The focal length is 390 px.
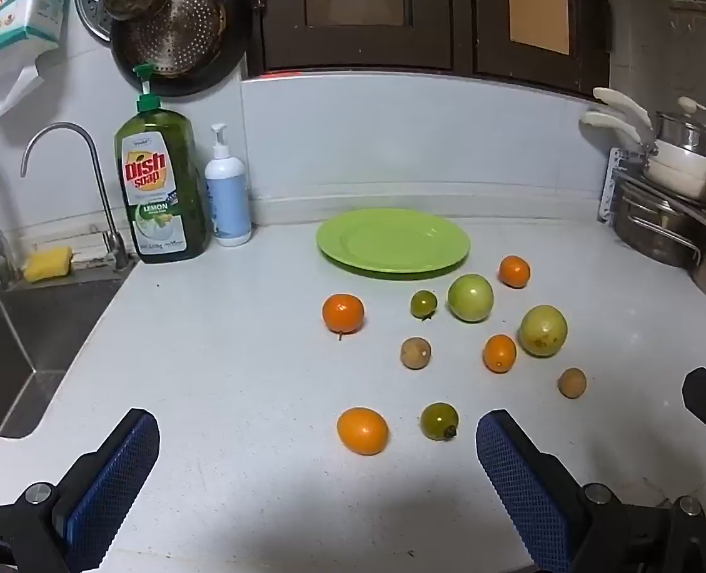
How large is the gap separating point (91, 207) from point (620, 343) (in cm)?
84.5

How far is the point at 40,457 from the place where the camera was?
222mm

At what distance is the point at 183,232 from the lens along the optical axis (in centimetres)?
51.0

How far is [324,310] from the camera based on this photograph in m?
0.38

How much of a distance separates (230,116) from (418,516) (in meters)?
0.59

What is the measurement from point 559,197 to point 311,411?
0.67m

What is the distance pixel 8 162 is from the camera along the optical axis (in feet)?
1.60

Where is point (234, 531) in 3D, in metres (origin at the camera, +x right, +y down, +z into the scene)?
(-0.074, 0.158, 0.202)

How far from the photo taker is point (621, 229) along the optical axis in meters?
0.64

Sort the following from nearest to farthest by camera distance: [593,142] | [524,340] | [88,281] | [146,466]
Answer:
1. [146,466]
2. [524,340]
3. [88,281]
4. [593,142]

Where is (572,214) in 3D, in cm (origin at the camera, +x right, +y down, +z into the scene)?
(46.6, -15.4, 70.8)

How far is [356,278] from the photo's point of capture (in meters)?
0.49

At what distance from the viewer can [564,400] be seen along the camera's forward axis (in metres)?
0.30

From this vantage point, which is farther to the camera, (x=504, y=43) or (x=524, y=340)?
(x=504, y=43)

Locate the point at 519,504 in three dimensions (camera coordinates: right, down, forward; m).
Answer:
(0.043, 0.053, 0.078)

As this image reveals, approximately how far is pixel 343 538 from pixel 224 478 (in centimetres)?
9.6

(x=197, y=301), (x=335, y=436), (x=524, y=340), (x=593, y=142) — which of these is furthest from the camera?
(x=593, y=142)

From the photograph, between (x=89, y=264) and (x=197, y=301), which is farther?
(x=89, y=264)

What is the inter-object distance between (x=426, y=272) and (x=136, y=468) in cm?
44.8

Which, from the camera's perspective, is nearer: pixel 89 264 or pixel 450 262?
pixel 450 262

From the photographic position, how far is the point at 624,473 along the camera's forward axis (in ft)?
0.74

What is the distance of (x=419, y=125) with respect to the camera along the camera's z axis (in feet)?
1.98

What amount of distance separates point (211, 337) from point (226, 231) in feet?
0.74
